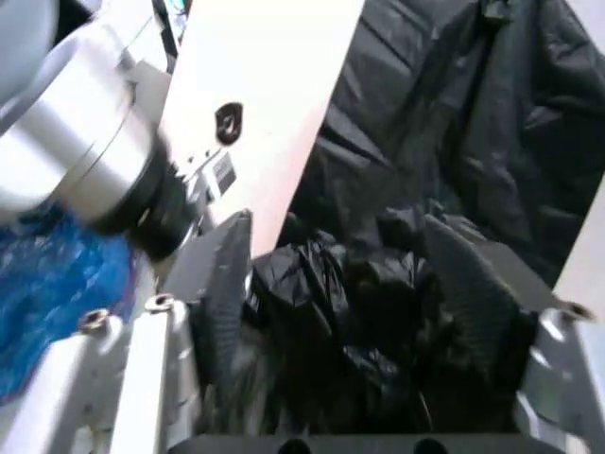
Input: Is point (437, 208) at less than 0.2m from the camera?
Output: no
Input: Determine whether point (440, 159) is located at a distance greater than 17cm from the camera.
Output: yes
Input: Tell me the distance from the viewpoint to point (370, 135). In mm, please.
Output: Maybe 390mm.
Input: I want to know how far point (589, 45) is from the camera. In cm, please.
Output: It's roughly 33.0cm from the lens.
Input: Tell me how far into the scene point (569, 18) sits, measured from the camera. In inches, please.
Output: Maybe 13.5in.
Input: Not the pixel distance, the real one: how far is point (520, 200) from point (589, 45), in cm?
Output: About 14.1cm, straight-line.
